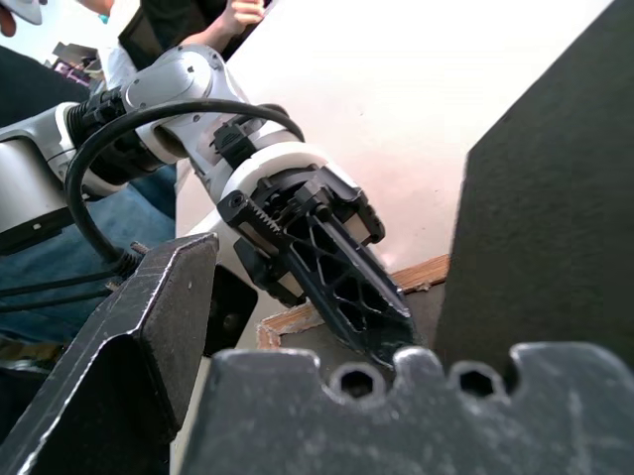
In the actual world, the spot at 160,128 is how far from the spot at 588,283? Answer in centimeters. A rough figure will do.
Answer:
21 centimeters
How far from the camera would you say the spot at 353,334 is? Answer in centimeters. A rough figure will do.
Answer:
12 centimeters
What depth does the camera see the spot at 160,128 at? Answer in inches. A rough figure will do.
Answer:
8 inches
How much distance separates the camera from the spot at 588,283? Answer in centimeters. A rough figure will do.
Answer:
7 centimeters
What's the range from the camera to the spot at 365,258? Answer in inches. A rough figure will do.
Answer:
5 inches
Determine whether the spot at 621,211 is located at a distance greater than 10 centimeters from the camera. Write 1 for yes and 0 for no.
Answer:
0
